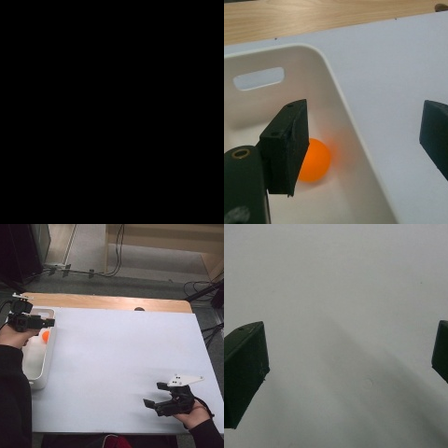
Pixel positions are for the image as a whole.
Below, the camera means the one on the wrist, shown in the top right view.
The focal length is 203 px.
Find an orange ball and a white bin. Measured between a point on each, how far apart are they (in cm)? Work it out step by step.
Orange ball: at (315, 158), depth ≈ 20.1 cm
White bin: at (339, 95), depth ≈ 14.5 cm
Offset in the image plane ≈ 6.3 cm
Depth offset = 20.1 - 14.5 = 5.6 cm
Distance = √(offset in the image plane² + depth offset²) = √(6.3² + 5.6²) = 8.4 cm
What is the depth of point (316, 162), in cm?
20.1
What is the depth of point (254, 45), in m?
0.269
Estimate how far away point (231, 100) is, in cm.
17.4
